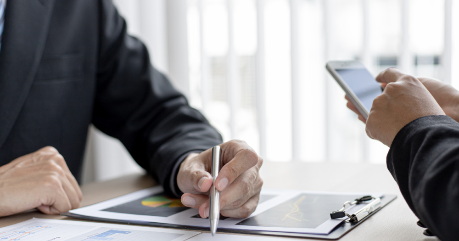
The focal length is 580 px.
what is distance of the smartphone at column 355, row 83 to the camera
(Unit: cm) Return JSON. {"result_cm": 75.1}
